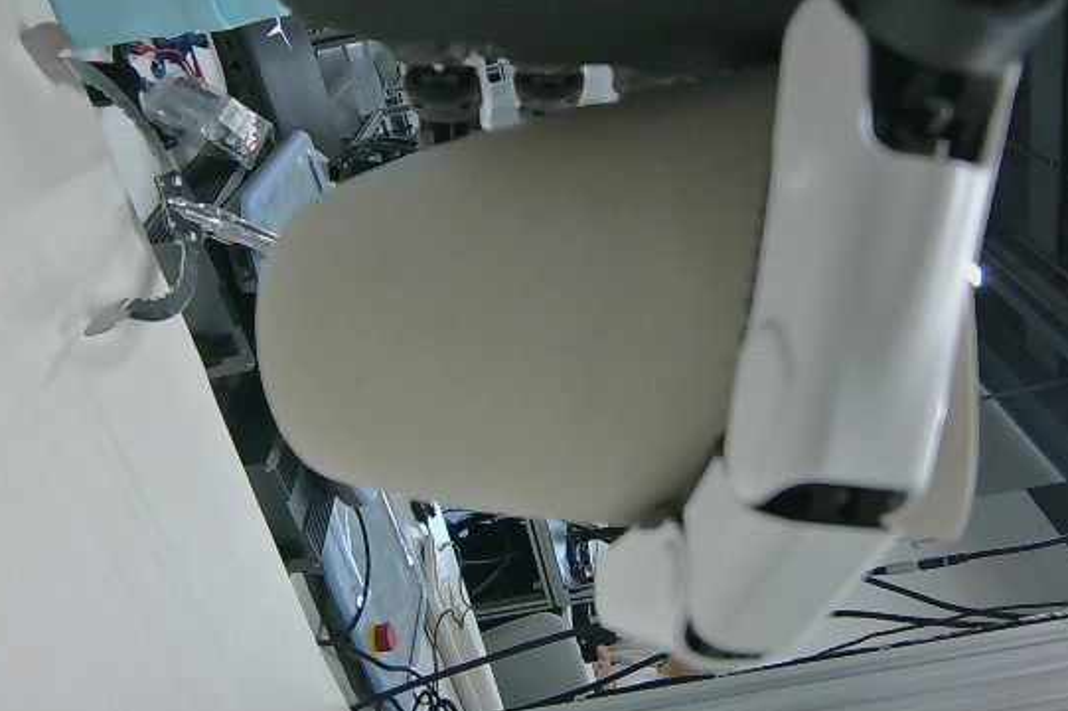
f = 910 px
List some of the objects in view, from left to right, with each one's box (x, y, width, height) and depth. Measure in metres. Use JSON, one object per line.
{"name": "metal clamp", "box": [85, 170, 191, 166], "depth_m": 0.552}
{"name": "clear plastic container", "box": [140, 77, 132, 91], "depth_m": 0.759}
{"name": "light blue box", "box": [239, 130, 95, 148], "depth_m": 0.796}
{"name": "red emergency stop button", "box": [371, 622, 26, 32], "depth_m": 0.929}

